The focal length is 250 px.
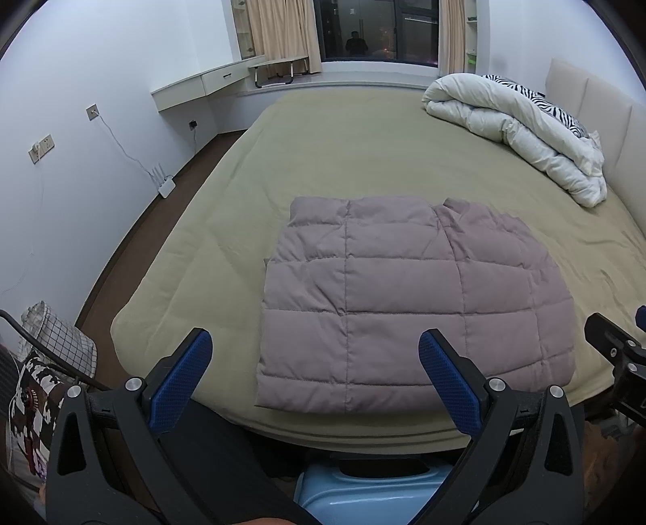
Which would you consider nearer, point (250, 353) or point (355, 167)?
point (250, 353)

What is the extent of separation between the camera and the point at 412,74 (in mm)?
2184

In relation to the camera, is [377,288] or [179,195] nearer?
[377,288]

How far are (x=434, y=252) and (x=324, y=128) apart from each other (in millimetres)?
734

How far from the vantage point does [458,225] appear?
0.998 ft

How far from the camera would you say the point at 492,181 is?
1.801 ft

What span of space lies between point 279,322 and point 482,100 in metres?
1.11

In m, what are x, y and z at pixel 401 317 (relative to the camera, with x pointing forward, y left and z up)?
(0.243, -0.086, -0.056)

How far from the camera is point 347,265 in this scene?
286 mm

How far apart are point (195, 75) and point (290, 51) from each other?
150.4 centimetres

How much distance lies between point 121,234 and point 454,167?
6.462 feet

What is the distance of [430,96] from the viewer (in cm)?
89.0

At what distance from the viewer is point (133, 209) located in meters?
1.43

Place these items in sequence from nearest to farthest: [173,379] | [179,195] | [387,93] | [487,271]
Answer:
[173,379]
[487,271]
[387,93]
[179,195]

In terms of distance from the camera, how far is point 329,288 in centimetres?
27.7

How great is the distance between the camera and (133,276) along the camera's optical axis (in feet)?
4.03

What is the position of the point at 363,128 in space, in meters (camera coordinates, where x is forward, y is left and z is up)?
(0.802, -0.166, 0.490)

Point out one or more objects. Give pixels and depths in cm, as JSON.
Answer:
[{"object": "white router", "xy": [166, 186], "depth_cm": 168.8}, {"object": "wide bed", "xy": [363, 162], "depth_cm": 62.6}]
